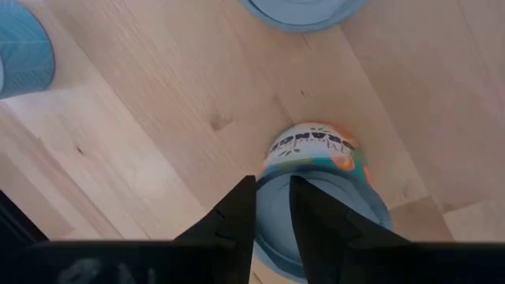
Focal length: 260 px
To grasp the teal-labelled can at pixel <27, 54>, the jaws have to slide left.
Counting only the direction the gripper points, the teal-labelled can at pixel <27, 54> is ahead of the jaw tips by 7.0 cm.
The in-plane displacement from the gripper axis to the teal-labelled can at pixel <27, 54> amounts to 15.0 cm to the left and 5.1 cm up.
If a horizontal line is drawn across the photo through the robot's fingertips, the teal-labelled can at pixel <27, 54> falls above it.
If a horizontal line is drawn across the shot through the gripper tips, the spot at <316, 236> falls below it.
